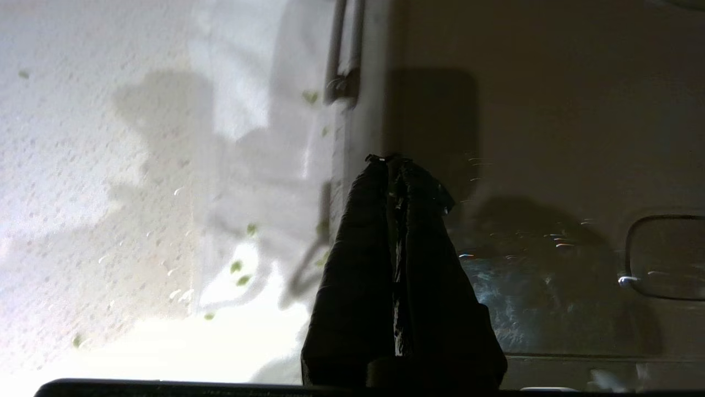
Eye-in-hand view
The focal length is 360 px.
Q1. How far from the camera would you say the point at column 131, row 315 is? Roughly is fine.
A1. approx. 30 cm

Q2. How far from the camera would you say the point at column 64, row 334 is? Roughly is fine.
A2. approx. 29 cm

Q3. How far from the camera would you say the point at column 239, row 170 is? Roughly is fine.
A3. approx. 32 cm

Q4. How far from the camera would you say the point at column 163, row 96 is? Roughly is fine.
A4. approx. 34 cm

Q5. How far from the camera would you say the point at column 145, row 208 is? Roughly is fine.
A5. approx. 32 cm

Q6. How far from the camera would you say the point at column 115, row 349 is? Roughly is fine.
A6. approx. 29 cm

